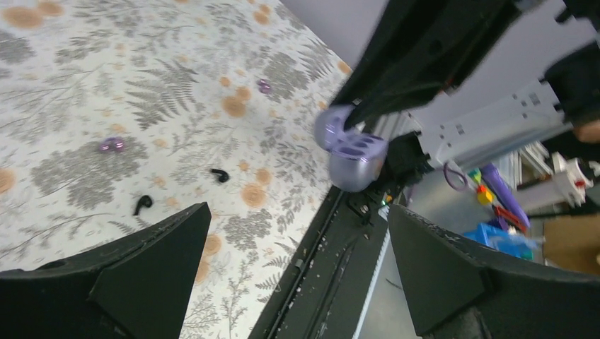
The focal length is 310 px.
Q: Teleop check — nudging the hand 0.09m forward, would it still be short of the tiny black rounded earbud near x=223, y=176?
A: yes
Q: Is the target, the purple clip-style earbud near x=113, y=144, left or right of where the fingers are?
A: left
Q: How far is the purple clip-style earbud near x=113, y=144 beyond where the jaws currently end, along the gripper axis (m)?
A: 0.211m
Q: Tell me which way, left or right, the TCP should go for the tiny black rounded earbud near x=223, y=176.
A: left
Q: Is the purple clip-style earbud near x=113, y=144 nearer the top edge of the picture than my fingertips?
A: yes
